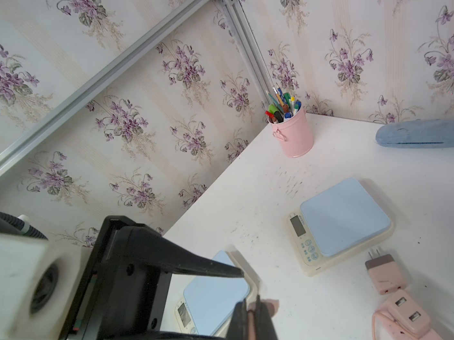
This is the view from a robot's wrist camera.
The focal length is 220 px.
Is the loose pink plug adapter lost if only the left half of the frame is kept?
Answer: Yes
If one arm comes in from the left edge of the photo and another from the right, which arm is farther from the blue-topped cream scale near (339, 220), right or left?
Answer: Left
